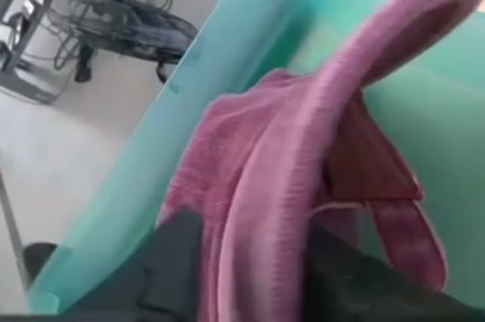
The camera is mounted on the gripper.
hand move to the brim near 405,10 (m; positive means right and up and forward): (+0.034, +0.048, -0.004)
